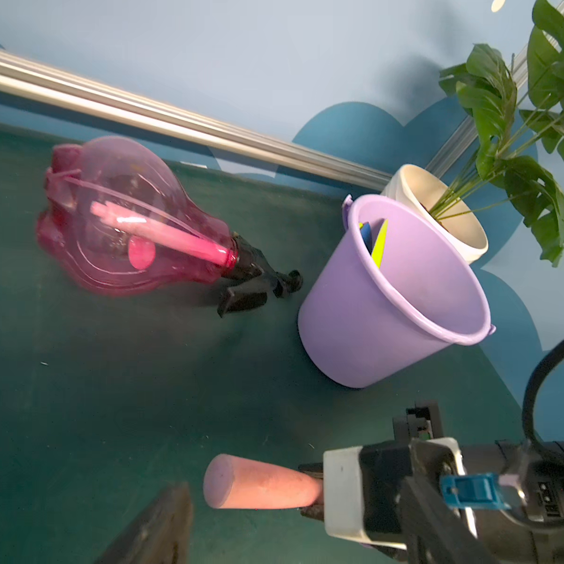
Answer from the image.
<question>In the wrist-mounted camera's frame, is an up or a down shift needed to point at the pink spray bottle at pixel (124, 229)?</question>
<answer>up</answer>
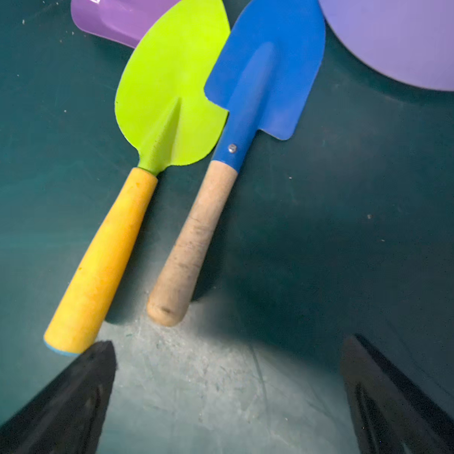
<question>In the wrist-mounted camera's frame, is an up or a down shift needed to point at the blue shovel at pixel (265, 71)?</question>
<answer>up</answer>
